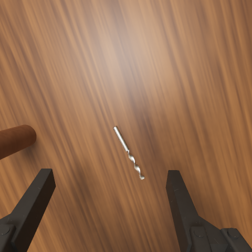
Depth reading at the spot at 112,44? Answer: 16.1 cm.
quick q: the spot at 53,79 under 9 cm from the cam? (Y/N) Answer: N.
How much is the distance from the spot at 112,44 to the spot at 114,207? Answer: 14.8 cm.
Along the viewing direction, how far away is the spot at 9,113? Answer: 17.9 cm.
